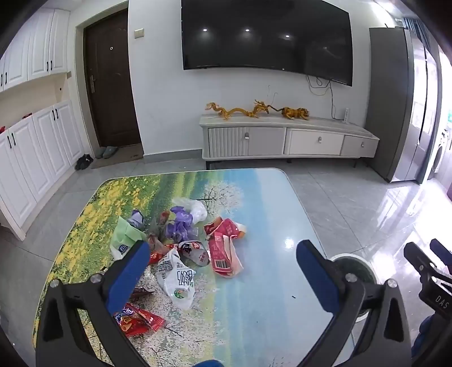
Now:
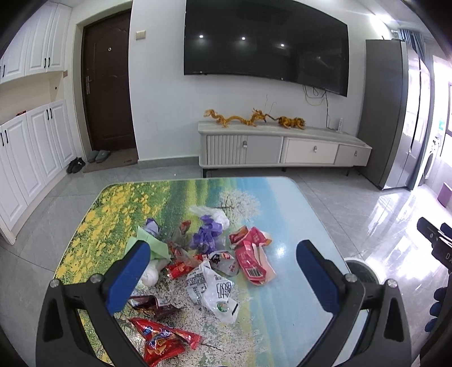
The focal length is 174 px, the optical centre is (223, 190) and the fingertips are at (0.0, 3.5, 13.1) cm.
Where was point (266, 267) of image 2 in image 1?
[234, 259]
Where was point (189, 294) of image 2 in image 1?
[157, 279]
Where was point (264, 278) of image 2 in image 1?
[231, 270]
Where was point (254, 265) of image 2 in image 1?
[223, 256]
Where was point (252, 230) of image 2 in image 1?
[225, 221]
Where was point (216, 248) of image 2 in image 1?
[188, 238]
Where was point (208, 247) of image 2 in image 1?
[181, 236]
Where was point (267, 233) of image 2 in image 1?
[242, 225]
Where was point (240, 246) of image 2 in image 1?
[212, 237]
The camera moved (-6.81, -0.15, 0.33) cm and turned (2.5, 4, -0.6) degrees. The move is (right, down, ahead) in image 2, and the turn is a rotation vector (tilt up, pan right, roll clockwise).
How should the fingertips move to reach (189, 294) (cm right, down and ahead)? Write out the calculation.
Same point in image 1: (157, 279)
Lens distortion: too large to triangulate
Depth by eye ≈ 20.6 cm
Right of the camera ≈ -4.7 cm
Down from the camera ≈ 14.4 cm
Offset = (right, down, depth) − fingertips = (-4.7, 14.4, 20.6) − (0.0, 3.5, 13.1) = (-4.7, 10.9, 7.5) cm
Between the fingers? no
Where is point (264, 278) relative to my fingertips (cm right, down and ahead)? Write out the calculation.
Same point in image 1: (231, 270)
Lens distortion: too large to triangulate
Depth by eye ≈ 23.3 cm
Right of the camera ≈ 6.2 cm
Down from the camera ≈ 13.2 cm
Offset = (right, down, depth) − fingertips = (6.2, 13.2, 23.3) − (0.0, 3.5, 13.1) = (6.2, 9.7, 10.2) cm
Between the fingers? no
